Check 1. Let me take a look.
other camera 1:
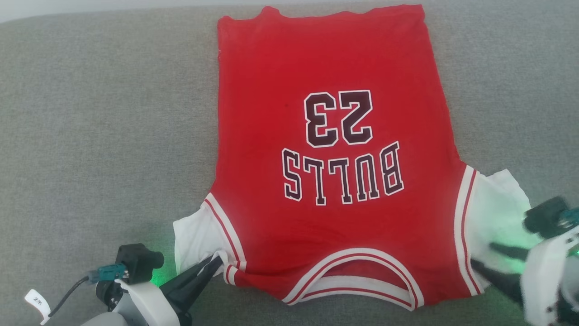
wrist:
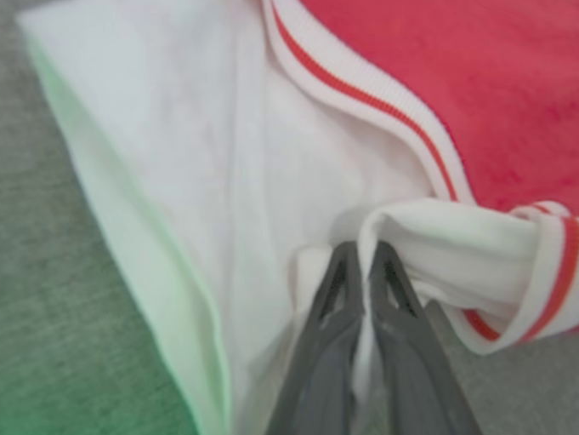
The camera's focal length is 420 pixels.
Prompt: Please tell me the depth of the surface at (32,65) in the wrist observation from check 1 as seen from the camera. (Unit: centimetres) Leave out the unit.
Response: 8.4

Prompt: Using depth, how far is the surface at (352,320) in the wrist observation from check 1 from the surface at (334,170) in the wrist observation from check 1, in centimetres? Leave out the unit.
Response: 3.7

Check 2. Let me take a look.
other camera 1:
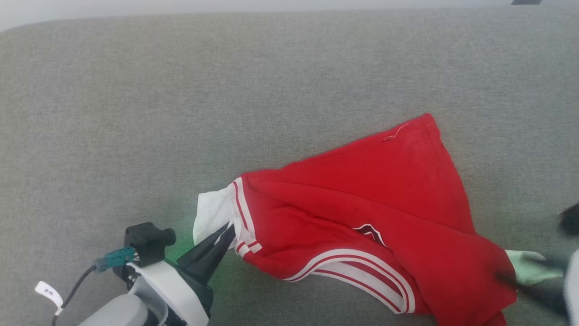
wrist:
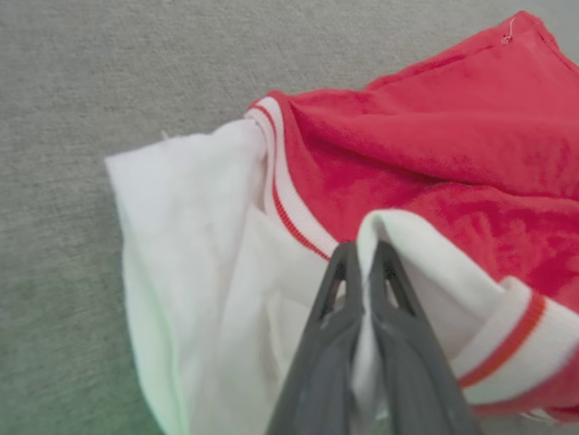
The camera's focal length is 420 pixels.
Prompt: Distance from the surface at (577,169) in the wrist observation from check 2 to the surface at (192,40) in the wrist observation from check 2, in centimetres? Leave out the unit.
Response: 18.1

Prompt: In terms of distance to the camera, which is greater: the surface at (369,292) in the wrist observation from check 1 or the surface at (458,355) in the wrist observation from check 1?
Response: surface at (458,355) in the wrist observation from check 1

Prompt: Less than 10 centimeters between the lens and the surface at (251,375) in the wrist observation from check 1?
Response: yes

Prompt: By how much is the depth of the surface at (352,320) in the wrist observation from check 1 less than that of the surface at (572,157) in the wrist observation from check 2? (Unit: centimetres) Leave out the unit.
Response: 10.0

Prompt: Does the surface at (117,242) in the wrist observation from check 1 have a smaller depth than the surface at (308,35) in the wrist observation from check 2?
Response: yes

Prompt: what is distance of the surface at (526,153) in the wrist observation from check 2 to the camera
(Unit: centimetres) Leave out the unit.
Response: 16.5

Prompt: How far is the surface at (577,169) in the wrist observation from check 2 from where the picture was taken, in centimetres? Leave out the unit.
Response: 17.4

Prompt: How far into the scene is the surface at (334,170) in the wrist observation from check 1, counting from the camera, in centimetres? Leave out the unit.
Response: 9.6

